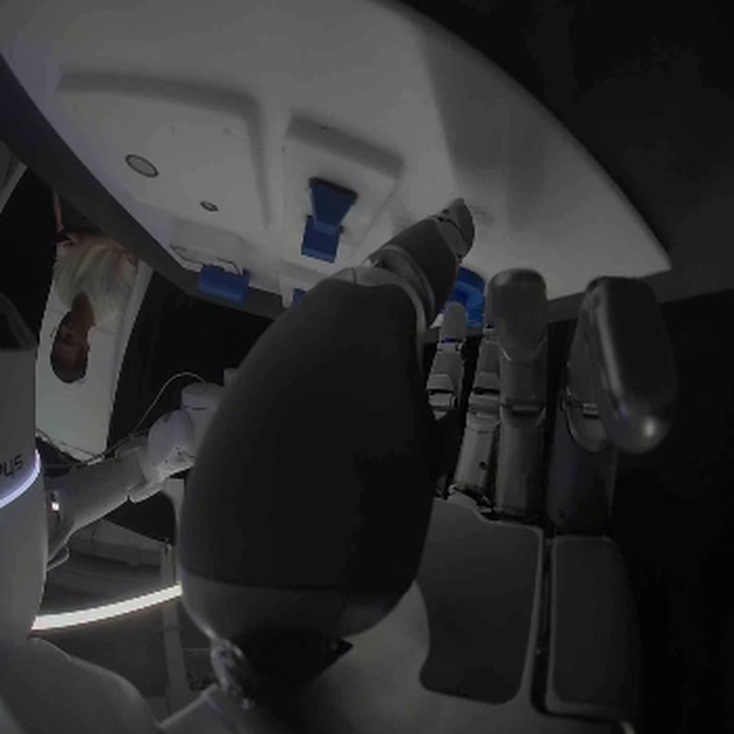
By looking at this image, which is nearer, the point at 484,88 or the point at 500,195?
the point at 484,88

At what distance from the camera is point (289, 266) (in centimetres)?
26.7

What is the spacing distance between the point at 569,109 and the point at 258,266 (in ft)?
0.974

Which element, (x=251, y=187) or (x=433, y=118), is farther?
(x=251, y=187)

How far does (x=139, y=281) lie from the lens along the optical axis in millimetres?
1213

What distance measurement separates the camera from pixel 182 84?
3.21 inches

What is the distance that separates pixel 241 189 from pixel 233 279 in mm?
186

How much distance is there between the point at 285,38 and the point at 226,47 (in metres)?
0.024

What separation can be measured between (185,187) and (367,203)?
117mm

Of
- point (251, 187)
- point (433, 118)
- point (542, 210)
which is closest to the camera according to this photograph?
point (433, 118)

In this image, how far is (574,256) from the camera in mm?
136

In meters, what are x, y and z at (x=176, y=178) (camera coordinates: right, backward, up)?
(-0.117, -0.135, 0.086)

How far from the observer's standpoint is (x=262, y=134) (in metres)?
0.107

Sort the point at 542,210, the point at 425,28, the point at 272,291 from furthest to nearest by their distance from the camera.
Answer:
1. the point at 272,291
2. the point at 542,210
3. the point at 425,28

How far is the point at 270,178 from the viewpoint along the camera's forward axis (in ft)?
0.457

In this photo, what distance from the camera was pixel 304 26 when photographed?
0.061 meters

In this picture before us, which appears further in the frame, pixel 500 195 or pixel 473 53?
pixel 500 195

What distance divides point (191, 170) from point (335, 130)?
90 millimetres

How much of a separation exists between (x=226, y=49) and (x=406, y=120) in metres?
0.071

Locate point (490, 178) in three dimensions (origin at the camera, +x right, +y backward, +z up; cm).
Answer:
(5.4, -10.6, 6.6)

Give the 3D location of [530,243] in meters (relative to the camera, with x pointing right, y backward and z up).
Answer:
(0.095, -0.140, 0.056)

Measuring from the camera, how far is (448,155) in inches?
3.97

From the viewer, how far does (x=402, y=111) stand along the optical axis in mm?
86
